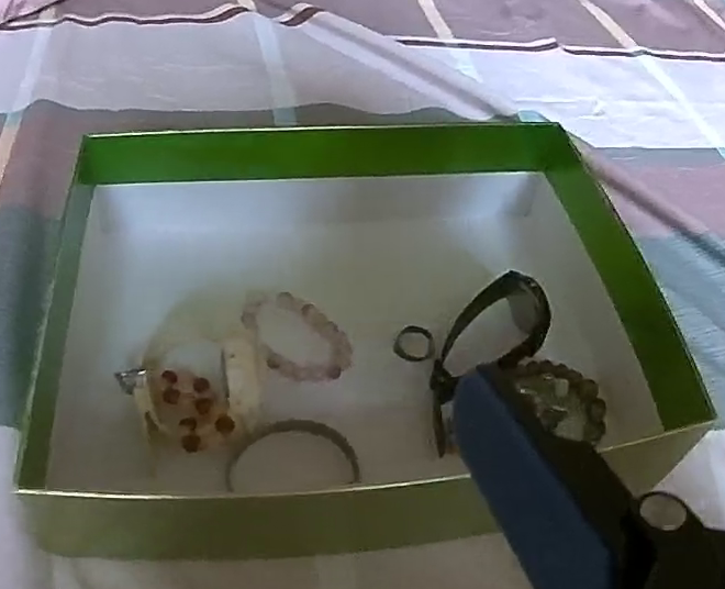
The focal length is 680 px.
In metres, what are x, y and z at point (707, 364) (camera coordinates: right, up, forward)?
(0.209, -0.048, 0.366)

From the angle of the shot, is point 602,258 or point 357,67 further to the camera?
point 357,67

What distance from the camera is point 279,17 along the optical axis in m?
0.57

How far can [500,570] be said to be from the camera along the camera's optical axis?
279 mm

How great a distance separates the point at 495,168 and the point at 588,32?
33.5 centimetres

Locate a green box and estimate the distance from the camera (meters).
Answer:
[319,147], 0.357 meters

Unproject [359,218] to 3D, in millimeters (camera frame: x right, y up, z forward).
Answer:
(-1, 44, 395)

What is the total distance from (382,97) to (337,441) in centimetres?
29.3

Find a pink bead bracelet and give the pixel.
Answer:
[296, 331]

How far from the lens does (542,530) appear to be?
9.0cm

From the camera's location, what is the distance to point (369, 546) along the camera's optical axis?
0.27m

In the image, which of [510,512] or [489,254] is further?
[489,254]

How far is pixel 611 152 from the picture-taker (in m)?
0.49

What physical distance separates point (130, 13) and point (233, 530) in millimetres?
503

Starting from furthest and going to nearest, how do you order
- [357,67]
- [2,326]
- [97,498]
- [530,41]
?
[530,41] → [357,67] → [2,326] → [97,498]

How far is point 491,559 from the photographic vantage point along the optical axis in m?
0.28

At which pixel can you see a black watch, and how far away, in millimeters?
[494, 320], 370 millimeters

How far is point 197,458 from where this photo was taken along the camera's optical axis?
0.29 meters

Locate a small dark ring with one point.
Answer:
[411,343]

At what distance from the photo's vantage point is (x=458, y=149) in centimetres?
37.7

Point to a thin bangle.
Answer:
(292, 451)

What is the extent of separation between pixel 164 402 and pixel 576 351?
0.709ft
